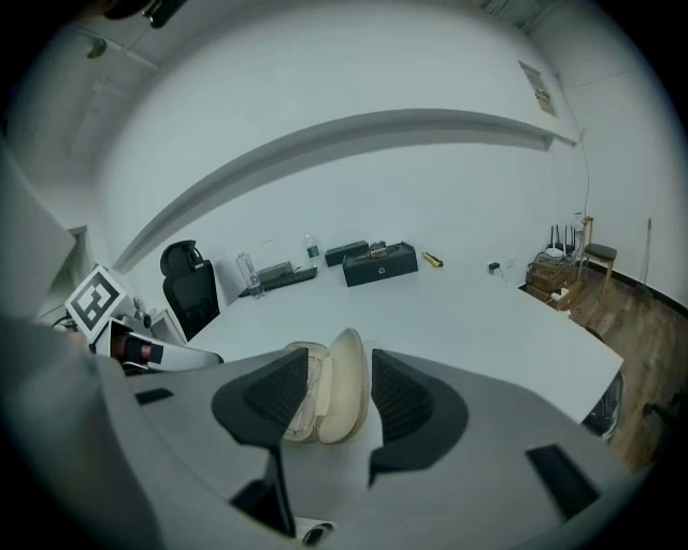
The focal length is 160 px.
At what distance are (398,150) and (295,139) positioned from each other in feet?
1.93

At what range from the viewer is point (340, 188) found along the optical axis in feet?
2.86

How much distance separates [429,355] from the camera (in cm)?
21.7

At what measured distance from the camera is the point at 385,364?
8.8 centimetres

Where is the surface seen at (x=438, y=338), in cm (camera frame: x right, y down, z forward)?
(15.9, 11.3, 23.9)

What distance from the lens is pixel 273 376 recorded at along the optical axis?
72 mm

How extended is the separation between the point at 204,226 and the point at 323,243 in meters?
0.88

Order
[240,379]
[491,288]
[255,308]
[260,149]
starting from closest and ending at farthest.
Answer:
[240,379] → [491,288] → [255,308] → [260,149]

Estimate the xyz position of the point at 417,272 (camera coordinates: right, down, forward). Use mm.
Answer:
(241, 1, 499)

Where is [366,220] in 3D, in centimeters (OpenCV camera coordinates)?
(13.3, -30.1, 92.3)

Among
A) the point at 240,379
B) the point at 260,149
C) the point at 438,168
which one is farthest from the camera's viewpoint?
the point at 438,168

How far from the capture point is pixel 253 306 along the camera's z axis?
0.61 metres

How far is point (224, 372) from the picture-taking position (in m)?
0.06

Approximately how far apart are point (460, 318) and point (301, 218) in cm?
90.9

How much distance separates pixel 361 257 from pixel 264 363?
53.1 centimetres

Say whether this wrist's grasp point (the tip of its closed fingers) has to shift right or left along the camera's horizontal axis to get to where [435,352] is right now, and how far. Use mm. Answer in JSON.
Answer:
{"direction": "right", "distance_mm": 150}

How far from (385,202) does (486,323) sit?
83.3 centimetres

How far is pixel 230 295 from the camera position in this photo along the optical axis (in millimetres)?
1081

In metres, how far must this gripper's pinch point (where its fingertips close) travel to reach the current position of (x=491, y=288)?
0.40

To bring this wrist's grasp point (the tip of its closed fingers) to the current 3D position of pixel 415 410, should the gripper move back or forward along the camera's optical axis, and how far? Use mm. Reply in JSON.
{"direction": "back", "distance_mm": 47}

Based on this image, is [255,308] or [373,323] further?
[255,308]

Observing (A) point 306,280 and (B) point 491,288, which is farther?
(A) point 306,280

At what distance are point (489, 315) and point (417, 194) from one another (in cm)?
85.5

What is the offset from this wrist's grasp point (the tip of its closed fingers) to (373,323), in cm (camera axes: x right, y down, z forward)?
(7.1, 5.7, 22.3)

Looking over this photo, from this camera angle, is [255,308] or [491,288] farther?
[255,308]

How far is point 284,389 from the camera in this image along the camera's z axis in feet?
0.26

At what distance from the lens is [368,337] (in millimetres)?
296
